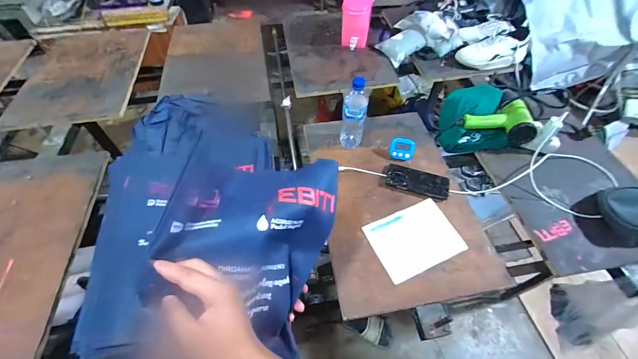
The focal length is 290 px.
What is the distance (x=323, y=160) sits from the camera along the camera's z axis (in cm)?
47.0

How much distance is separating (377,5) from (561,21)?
1.246m

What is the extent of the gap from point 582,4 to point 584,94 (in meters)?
0.557

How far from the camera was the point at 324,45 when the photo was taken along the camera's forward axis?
131.1 cm

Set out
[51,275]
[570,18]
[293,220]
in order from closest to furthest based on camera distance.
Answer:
[293,220] → [51,275] → [570,18]

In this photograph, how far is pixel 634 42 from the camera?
1.623 m

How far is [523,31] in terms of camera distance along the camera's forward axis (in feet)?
3.726

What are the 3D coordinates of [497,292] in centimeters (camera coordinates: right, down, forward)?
(91.8, 57.9, 147.0)

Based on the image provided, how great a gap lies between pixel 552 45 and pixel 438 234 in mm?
2022

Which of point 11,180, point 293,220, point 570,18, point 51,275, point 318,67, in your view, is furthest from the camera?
point 570,18

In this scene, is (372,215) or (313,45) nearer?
(372,215)

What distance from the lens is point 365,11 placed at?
116.4 centimetres

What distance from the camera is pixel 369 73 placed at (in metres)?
1.147

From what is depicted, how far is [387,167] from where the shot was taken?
846 millimetres

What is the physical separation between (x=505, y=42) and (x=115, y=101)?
1.512 meters

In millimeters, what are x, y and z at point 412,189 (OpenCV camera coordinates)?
(261, 28, 798)

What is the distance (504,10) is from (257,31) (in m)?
1.795

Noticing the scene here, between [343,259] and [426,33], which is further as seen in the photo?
[426,33]

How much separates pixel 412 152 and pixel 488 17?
827 mm

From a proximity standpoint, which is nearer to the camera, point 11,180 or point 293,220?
point 293,220

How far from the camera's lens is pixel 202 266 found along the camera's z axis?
11.87 inches

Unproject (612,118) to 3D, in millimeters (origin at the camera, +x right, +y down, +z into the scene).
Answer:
(1979, -411, 1925)

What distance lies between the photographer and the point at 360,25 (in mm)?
1191
